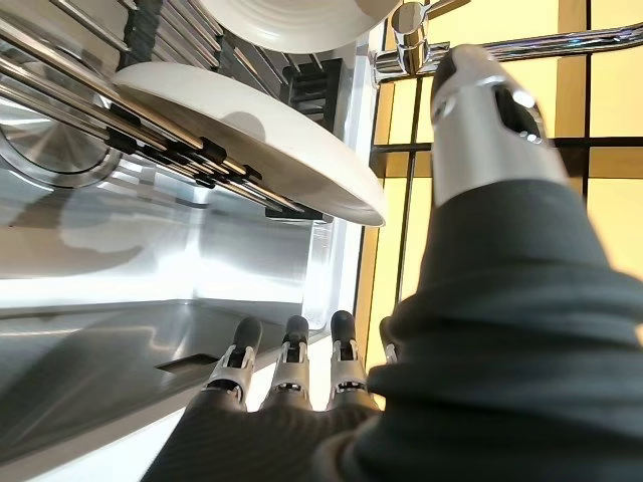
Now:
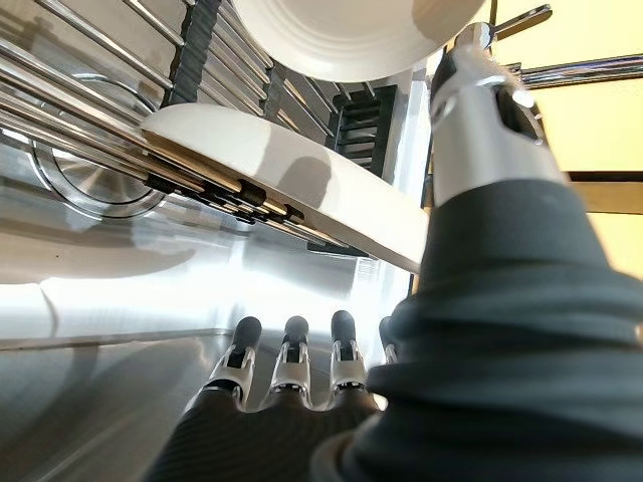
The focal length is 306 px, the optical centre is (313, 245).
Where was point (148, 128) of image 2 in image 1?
[119, 81]
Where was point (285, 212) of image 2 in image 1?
[245, 172]
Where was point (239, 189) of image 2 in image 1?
[201, 146]
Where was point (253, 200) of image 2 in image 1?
[215, 157]
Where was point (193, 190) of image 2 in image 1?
[156, 148]
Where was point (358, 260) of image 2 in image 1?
[313, 225]
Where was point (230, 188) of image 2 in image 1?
[193, 145]
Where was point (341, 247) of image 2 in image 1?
[297, 212]
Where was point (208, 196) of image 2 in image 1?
[170, 154]
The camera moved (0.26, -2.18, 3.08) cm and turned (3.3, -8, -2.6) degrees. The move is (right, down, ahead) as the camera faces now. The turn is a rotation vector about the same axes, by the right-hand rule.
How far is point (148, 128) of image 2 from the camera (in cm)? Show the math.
Match in image 1: (119, 81)
Lens distortion: small
With the camera's turn undone = (119, 81) rotated by (-3.3, 8, 2.6) degrees = (185, 107)
Parallax in x = 185 - 148 = 37 px
Pixels from centre = 185 - 313 = -128 px
Depth = (focal length × move right - pixels from centre × move ahead) / parallax = (306 × 0.26 - (-128) × 3.08) / 37 = (79.56 - (-394.24)) / 37 = 473.8 / 37 = 12.8 cm
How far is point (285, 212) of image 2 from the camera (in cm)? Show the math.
Match in image 1: (245, 172)
Lens distortion: small
With the camera's turn undone = (245, 172) rotated by (-3.3, 8, 2.6) degrees = (292, 190)
Parallax in y = 190 - 212 = -22 px
Pixels from centre = 190 - 245 = -55 px
Depth = (focal length × move down - pixels from centre × move ahead) / parallax = (306 × (-2.18) - (-55) × 3.08) / (-22) = (-667.08 - (-169.4)) / (-22) = -497.68 / (-22) = 22.6 cm
